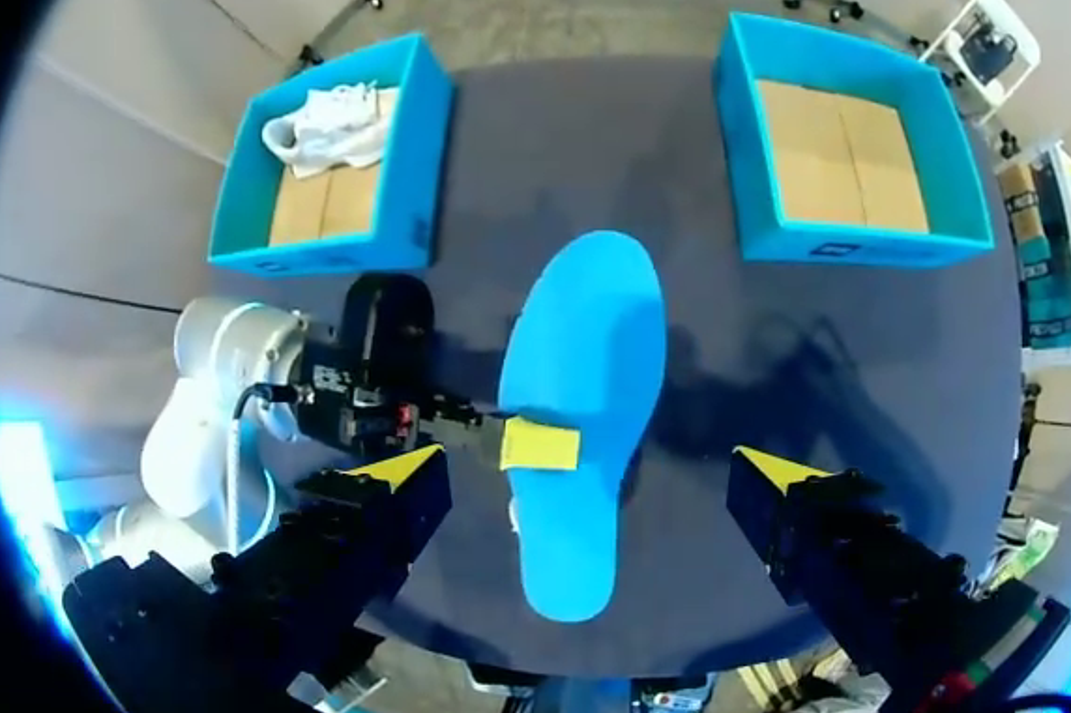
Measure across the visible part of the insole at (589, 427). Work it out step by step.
Real span: about 7.8 cm
Endpoints: (501, 406), (639, 439)
Span in the image = sqrt((639 - 501)^2 + (439 - 406)^2) = 142 px
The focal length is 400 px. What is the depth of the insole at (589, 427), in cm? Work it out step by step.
Depth = focal length * real span / span in the image = 400 * 7.8 / 142 = 22.0 cm
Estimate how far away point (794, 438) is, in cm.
44.8
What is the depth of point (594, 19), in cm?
140.5
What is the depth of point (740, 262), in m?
0.477
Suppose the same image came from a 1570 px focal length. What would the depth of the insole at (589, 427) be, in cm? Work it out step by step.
Depth = focal length * real span / span in the image = 1570 * 7.8 / 142 = 86.2 cm
